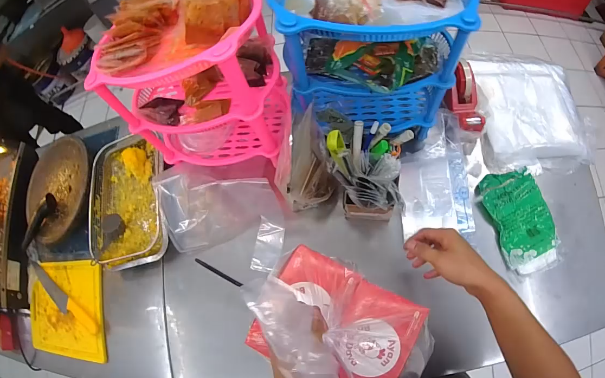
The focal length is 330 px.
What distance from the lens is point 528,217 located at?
552 mm

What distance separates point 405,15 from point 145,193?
641 mm

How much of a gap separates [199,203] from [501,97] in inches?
27.81

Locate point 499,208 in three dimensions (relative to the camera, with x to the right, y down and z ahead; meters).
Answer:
(0.383, 0.035, 0.571)

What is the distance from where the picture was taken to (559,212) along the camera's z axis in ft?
1.819

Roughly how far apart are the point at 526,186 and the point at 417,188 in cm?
23.9

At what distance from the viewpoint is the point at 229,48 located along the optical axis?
372 mm

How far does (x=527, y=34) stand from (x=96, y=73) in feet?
7.819

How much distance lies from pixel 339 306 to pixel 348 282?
4.0 centimetres

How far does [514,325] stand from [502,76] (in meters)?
0.594

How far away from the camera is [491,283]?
1.194 ft

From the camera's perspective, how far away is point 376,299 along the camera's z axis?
17.53 inches

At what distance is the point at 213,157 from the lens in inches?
27.02

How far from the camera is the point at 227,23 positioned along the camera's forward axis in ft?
1.284

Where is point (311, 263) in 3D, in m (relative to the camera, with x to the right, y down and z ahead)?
(0.011, 0.109, 0.484)

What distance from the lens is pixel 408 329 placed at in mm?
416

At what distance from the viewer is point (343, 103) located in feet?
2.174

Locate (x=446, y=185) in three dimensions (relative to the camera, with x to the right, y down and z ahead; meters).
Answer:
(0.272, -0.009, 0.591)
